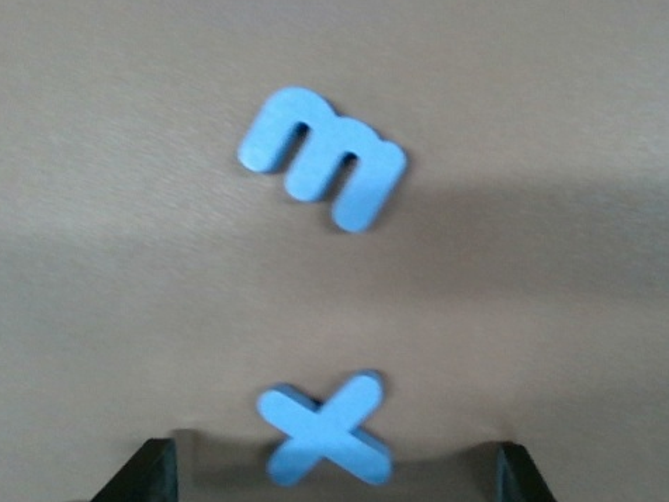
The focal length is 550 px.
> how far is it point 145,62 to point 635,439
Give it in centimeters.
16.2 cm.
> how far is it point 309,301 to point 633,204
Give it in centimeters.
8.7 cm.
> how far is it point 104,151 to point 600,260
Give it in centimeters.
13.3 cm.
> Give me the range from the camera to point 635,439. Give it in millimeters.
137 mm.
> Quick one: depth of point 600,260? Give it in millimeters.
135 mm.
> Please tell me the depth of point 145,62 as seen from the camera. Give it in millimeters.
145 mm.
